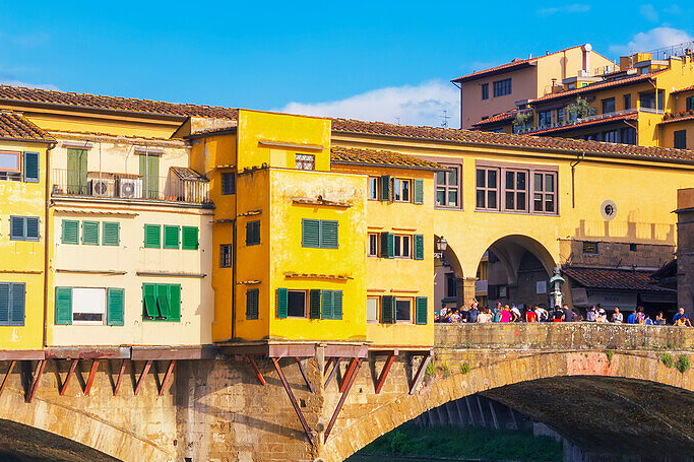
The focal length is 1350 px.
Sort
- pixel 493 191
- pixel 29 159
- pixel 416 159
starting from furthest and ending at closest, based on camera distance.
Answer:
pixel 493 191
pixel 416 159
pixel 29 159

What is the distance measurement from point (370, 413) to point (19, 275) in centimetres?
1180

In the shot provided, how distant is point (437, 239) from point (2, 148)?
796 inches

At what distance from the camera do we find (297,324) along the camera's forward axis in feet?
129

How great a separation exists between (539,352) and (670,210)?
15.5 metres

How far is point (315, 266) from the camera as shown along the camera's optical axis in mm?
39819

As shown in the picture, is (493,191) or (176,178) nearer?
(176,178)

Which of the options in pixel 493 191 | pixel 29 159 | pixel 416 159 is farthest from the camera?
pixel 493 191

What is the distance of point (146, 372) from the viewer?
1559 inches

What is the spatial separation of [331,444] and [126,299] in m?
7.72

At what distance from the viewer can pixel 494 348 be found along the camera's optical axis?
147 feet

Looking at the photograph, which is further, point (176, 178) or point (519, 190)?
point (519, 190)

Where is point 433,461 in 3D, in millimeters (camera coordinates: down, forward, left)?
(13245, 76916, -4961)

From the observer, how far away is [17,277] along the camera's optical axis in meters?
37.4

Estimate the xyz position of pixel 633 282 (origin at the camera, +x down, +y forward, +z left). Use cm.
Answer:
(217, 5620, -1199)

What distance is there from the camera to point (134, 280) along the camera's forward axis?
39376 millimetres

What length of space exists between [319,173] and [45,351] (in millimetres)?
9483

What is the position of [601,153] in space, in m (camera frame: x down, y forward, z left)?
(-3.21, 56.06, -10.56)

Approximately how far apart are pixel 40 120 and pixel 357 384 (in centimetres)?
1343

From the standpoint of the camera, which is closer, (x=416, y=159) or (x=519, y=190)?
(x=416, y=159)

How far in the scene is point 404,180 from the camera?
43075 millimetres

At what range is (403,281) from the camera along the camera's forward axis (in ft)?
140

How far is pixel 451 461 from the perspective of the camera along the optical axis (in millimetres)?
76404
